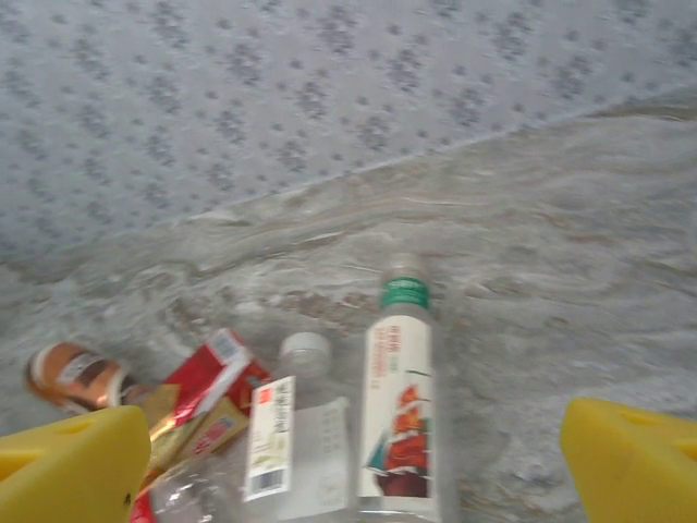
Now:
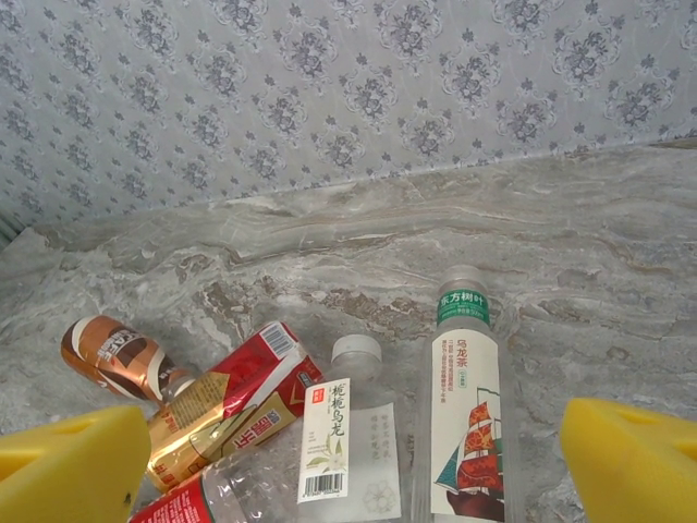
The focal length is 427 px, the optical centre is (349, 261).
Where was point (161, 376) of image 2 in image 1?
[121, 395]
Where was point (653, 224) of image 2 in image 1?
[590, 193]
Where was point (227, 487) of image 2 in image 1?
[176, 494]
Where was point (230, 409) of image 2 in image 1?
[180, 418]
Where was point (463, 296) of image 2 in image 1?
[399, 284]
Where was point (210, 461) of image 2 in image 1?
[164, 470]
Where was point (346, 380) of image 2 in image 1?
[291, 378]
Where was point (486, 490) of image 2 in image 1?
[413, 469]
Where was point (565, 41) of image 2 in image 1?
[488, 24]
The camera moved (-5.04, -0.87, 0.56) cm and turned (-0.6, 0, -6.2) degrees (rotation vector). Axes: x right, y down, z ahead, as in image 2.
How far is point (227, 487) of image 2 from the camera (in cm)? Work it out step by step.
Match in image 1: (176, 494)
Lens distortion: small
Without the rotation = (176, 494) rotated by (0.6, 0, 6.2) degrees = (153, 468)
Disparity in x = 153 - 227 = -74 px
Pixels from centre = 153 - 349 = -196 px
Depth = (focal length * move right - pixels from centre * move ahead) / disparity = (427 * (-5.04) - (-196) * 0.56) / (-74) = (-2152.08 - (-109.76)) / (-74) = -2042.32 / (-74) = 27.6 cm
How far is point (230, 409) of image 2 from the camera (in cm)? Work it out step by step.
Match in image 1: (180, 418)
Lens distortion: small
Without the rotation = (180, 418) rotated by (0.6, 0, 6.2) degrees = (165, 394)
Disparity in x = 165 - 230 = -65 px
Pixels from centre = 165 - 349 = -184 px
Depth = (focal length * move right - pixels from centre * move ahead) / disparity = (427 * (-5.04) - (-184) * 0.56) / (-65) = (-2152.08 - (-103.04)) / (-65) = -2049.04 / (-65) = 31.5 cm
